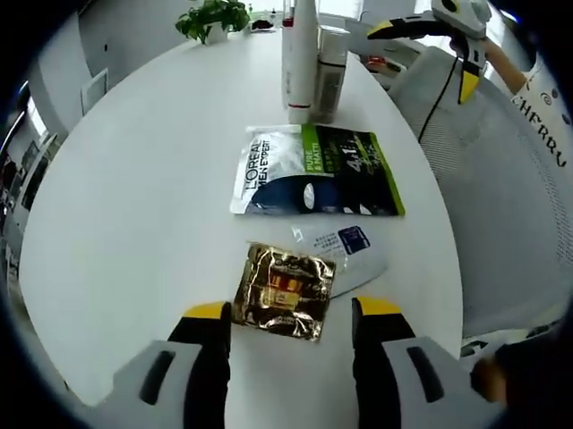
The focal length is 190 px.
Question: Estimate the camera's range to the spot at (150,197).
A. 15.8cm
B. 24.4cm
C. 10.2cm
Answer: A

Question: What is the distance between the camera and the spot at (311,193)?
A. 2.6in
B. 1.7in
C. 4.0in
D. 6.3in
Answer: D

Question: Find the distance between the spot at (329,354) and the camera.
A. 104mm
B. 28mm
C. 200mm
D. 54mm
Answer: A

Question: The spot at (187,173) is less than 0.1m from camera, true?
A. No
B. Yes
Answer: A

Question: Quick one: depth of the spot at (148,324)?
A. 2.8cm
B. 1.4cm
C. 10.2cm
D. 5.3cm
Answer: C

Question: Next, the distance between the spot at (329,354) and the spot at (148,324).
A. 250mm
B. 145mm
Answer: B

